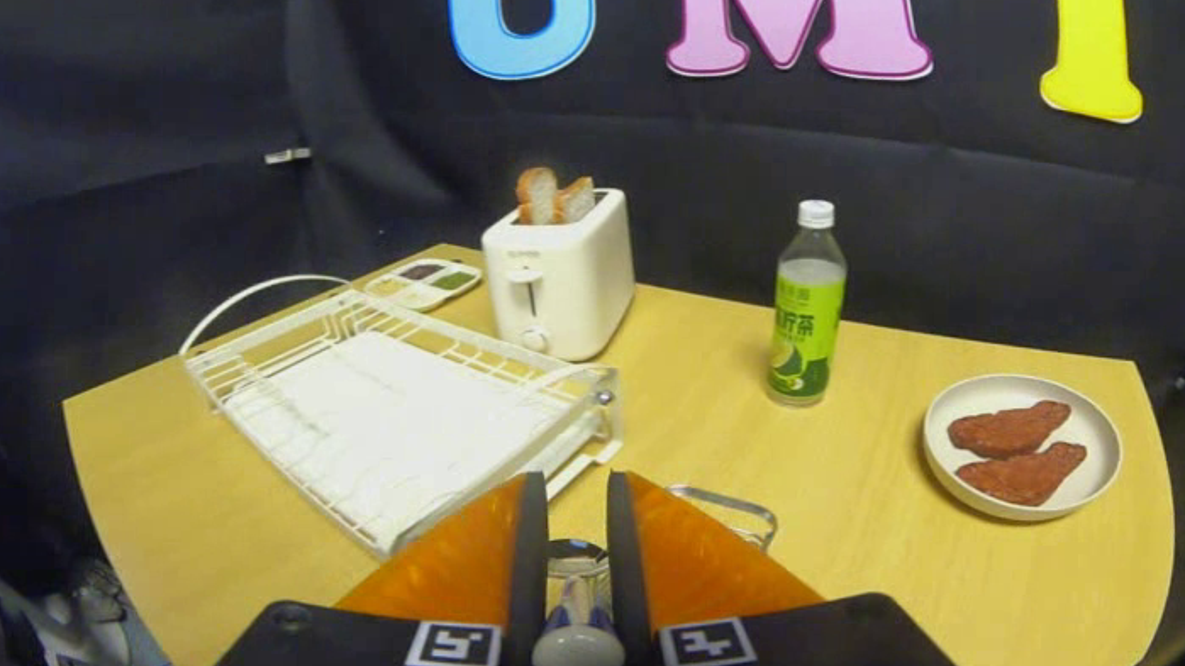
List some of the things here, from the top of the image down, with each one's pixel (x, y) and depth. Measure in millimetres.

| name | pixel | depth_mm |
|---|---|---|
| bread slice | [536, 188] | 630 |
| green plastic bottle | [811, 283] | 434 |
| white toaster | [561, 292] | 557 |
| white wire rack | [390, 419] | 499 |
| brown meat piece | [1004, 434] | 357 |

